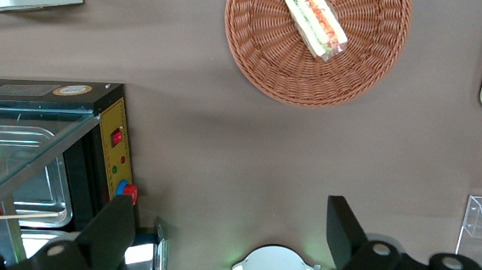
- Give the along-axis distance from the fingertip plane to the basket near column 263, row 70. Round it.
- About 42cm.
- In this picture, the basket is left of the gripper or right?
- Right.
